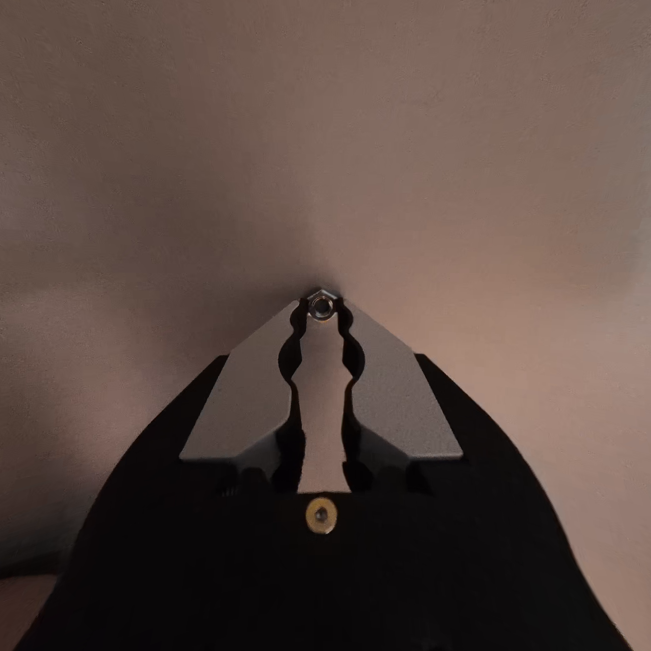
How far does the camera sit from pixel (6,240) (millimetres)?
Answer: 140 mm
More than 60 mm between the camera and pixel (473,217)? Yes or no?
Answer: Yes
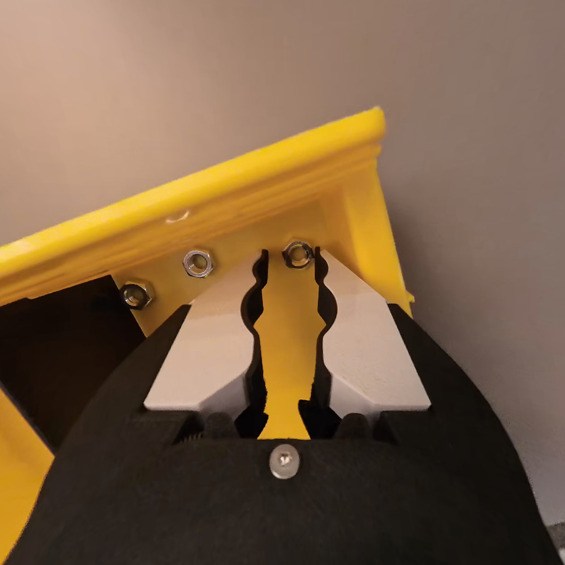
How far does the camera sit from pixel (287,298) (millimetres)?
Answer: 166 mm
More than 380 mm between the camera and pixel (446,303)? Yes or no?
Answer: No
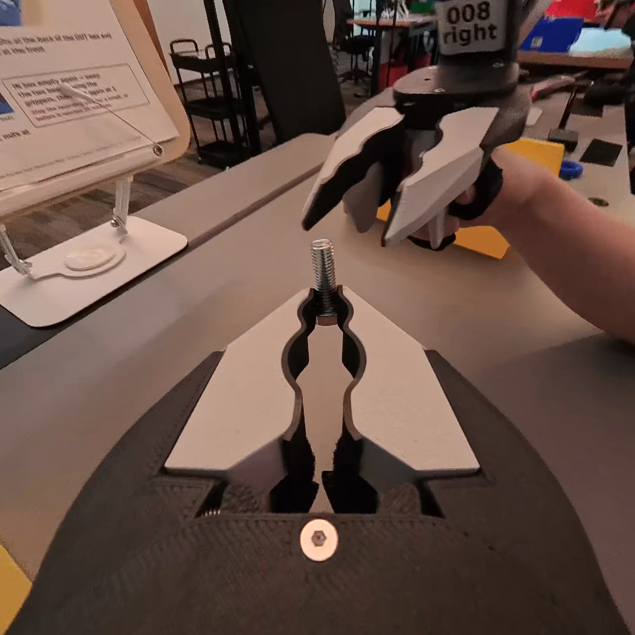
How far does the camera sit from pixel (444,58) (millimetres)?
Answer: 205 mm
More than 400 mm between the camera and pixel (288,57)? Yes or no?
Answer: Yes
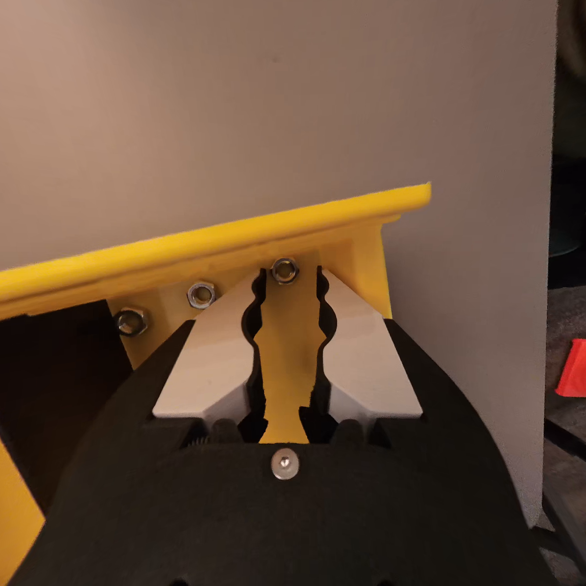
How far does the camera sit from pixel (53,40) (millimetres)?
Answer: 120 mm
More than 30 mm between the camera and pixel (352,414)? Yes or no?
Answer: Yes
